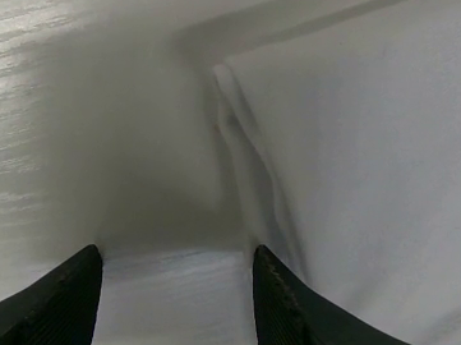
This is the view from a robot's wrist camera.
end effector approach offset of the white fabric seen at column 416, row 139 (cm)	2.6
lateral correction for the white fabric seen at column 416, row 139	right
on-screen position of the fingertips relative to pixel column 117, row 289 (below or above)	above
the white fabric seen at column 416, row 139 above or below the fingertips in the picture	above
